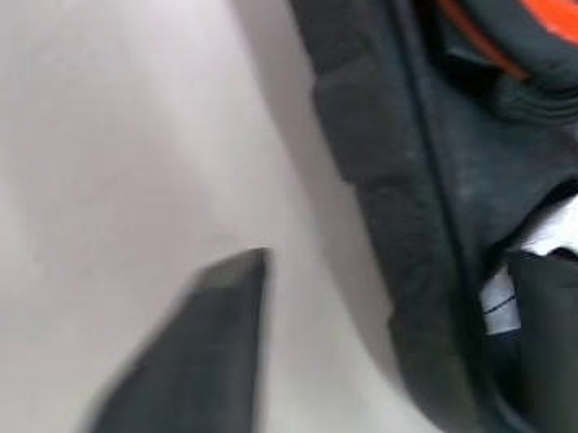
Checking pixel (484, 402) against pixel (373, 420), the farther from the camera turns out to be pixel (373, 420).
From where the picture was taken, pixel (539, 38) is about 4 in away.
The camera's distance to pixel (472, 189) comes out to 4 in.
A straight line from pixel (539, 38) to pixel (484, 402) would be 2 in long.
Seen from the camera, pixel (435, 396) lies at a depth of 4 in.
Along the camera's viewing axis, pixel (215, 215) is 4 in out.
Along the camera's viewing axis, pixel (326, 290) is 5 in out.
The estimated distance from pixel (215, 215) to pixel (326, 290) is 1 in.
